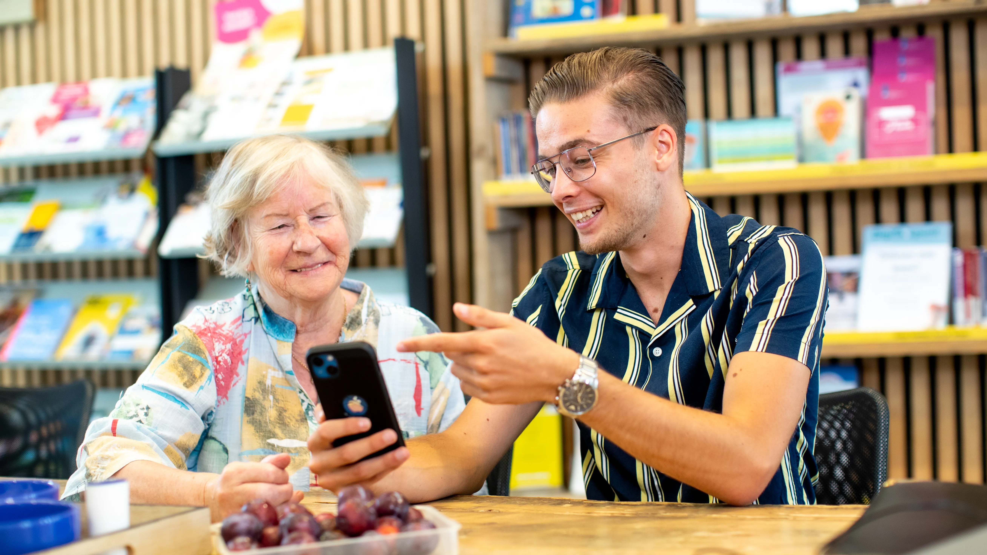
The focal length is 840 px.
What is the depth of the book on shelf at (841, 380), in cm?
311.1
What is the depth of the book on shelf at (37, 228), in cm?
392.2
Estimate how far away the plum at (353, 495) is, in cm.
111.6
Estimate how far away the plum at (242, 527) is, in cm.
105.5
